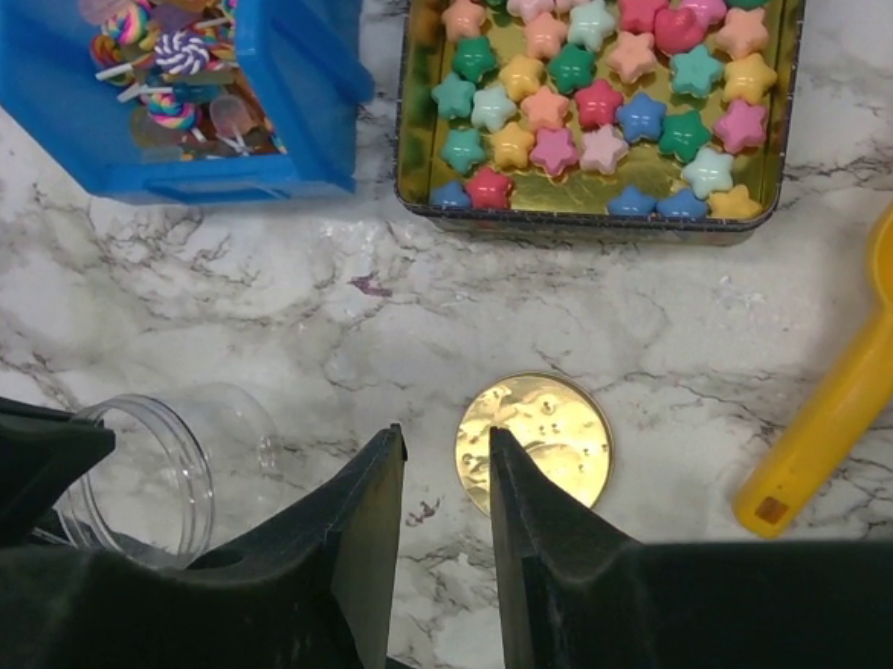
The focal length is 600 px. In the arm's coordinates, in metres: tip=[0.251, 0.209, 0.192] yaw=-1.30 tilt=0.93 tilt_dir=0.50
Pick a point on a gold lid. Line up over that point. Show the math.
Gold lid: at (551, 417)
Spot straight below the gripper: (551, 409)
Offset right in the image ≈ 0.000 m
Offset up in the image ≈ -0.004 m
Image right, in the arm's axes = (cos(yaw), sin(yaw)) = (cos(-1.30), sin(-1.30)) = (0.267, -0.964)
Image up, in the arm's axes = (-sin(yaw), cos(yaw)) = (0.964, 0.267)
Move = offset right · image right + offset up · image up = 0.000 · (0.267, -0.964) + (-0.004) · (0.964, 0.267) = (-0.004, -0.001) m
New position = tip + move = (0.251, 0.209) + (-0.004, -0.001) = (0.247, 0.208) m
Distance to move = √((-0.004)² + (-0.001)²) = 0.004 m
Already lined up (within 0.02 m)? 0.004 < 0.02, so yes
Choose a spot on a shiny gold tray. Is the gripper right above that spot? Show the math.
Shiny gold tray: at (582, 193)
Spot straight below the gripper: (551, 409)
Offset right in the image ≈ 0.018 m
Offset up in the image ≈ 0.111 m
Image right, in the arm's axes = (cos(yaw), sin(yaw)) = (cos(-1.30), sin(-1.30)) = (0.267, -0.964)
Image up, in the arm's axes = (-sin(yaw), cos(yaw)) = (0.964, 0.267)
Move = offset right · image right + offset up · image up = 0.018 · (0.267, -0.964) + 0.111 · (0.964, 0.267) = (0.112, 0.012) m
New position = tip + move = (0.251, 0.209) + (0.112, 0.012) = (0.363, 0.221) m
Distance to move = √(0.112² + 0.012²) = 0.113 m
Lined up (within 0.02 m)? 0.113 ≥ 0.02, so no
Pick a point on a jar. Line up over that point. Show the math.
Jar: at (165, 474)
Spot straight below the gripper: (551, 409)
Offset right in the image ≈ -0.258 m
Offset up in the image ≈ -0.044 m
Image right, in the arm's axes = (cos(yaw), sin(yaw)) = (cos(-1.30), sin(-1.30)) = (0.267, -0.964)
Image up, in the arm's axes = (-sin(yaw), cos(yaw)) = (0.964, 0.267)
Move = offset right · image right + offset up · image up = -0.258 · (0.267, -0.964) + (-0.044) · (0.964, 0.267) = (-0.111, 0.237) m
New position = tip + move = (0.251, 0.209) + (-0.111, 0.237) = (0.140, 0.446) m
Distance to move = √((-0.111)² + 0.237²) = 0.262 m
Already lined up (within 0.02 m)? 0.262 ≥ 0.02, so no
